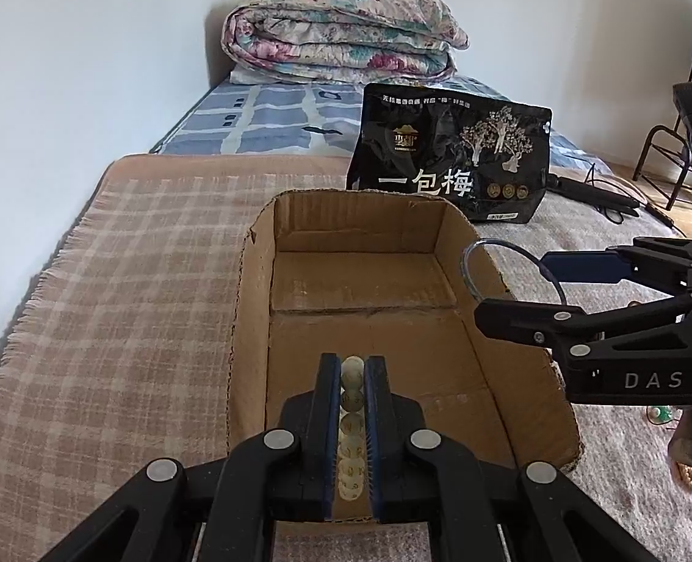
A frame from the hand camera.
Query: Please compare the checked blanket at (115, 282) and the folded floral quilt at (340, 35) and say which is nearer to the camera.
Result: the checked blanket
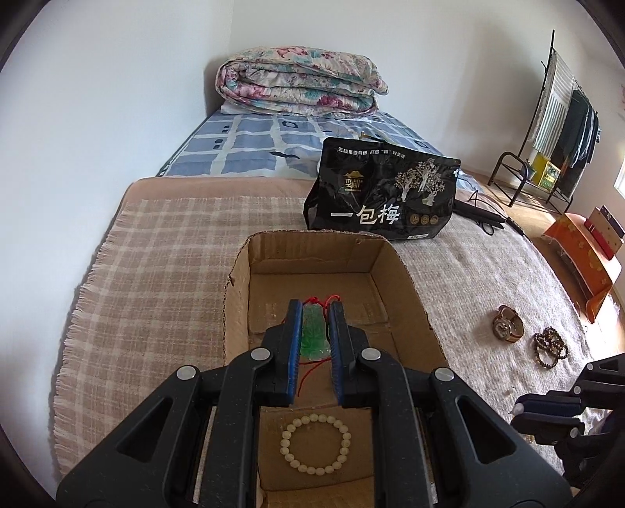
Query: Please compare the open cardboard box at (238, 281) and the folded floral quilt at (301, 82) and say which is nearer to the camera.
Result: the open cardboard box
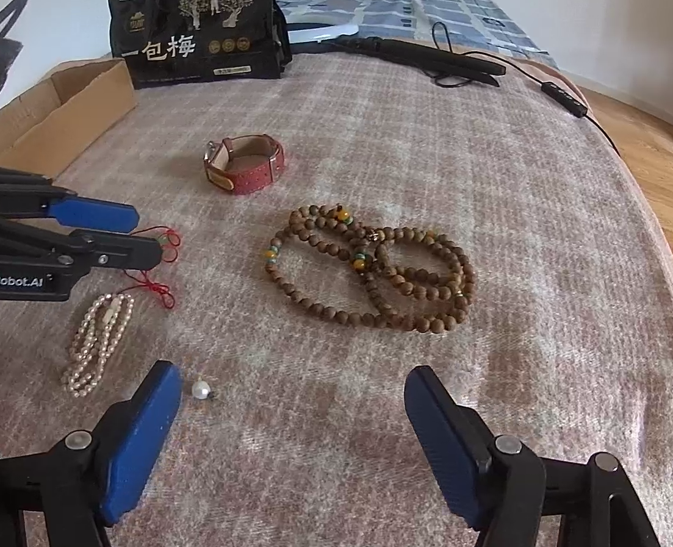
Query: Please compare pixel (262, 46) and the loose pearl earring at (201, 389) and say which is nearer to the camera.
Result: the loose pearl earring at (201, 389)
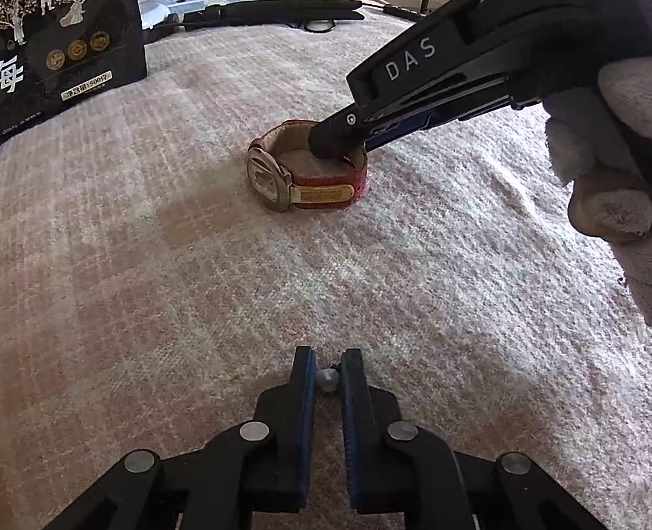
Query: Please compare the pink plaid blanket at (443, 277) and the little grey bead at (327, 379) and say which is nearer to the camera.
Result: the little grey bead
